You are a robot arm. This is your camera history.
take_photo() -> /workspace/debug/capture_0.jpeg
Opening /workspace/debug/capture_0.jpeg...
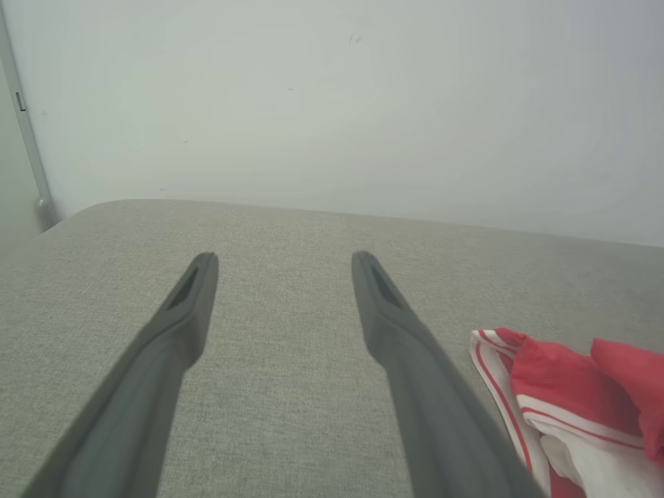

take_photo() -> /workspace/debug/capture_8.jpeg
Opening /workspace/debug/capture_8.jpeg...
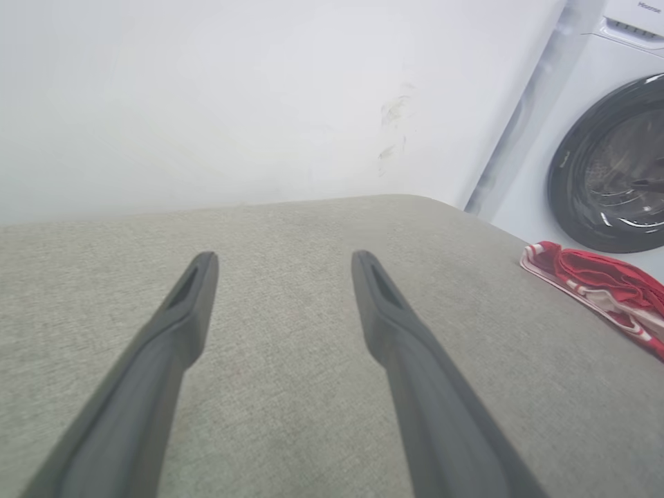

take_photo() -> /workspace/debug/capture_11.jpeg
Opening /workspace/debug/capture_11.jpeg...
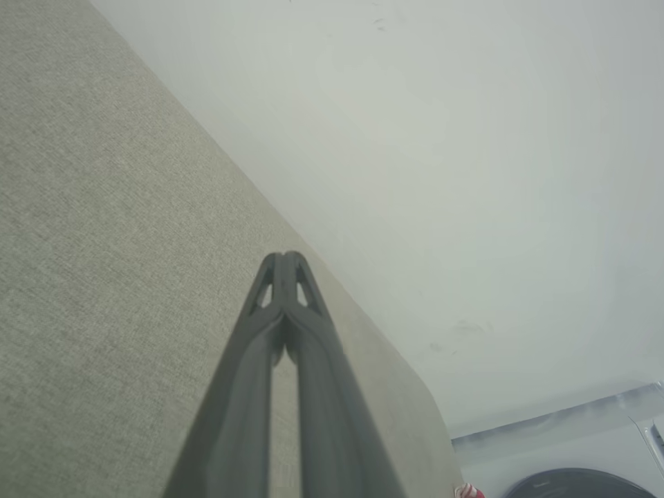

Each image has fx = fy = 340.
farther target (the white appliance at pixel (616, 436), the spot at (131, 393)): The white appliance at pixel (616, 436).
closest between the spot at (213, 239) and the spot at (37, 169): The spot at (37, 169).
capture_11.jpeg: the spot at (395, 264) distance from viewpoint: 76.4 centimeters.
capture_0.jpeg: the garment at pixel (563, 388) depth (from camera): 24.2 centimeters.
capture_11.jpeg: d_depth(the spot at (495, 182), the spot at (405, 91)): 9.8 centimeters.
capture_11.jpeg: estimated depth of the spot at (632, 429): 103.7 centimeters.
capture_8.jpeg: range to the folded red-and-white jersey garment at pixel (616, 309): 36.4 centimeters.
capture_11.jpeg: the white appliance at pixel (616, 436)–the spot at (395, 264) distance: 90.9 centimeters.
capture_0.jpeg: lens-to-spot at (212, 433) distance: 21.0 centimeters.
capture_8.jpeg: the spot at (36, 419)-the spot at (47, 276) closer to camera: The spot at (36, 419).
